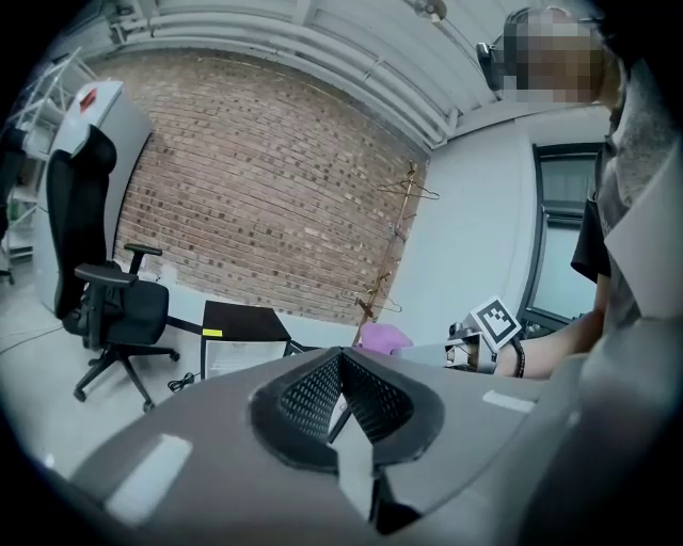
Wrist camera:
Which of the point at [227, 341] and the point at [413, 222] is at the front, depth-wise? The point at [227, 341]
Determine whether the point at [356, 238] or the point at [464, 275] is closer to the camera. The point at [464, 275]
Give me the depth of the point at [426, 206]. 1.54 meters
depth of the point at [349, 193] 1.31 meters
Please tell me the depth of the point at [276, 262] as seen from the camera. 1.20 meters
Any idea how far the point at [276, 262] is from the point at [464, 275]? 1.43 meters
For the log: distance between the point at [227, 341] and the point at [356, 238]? 1.21 meters
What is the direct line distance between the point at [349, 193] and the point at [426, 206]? 0.86 meters
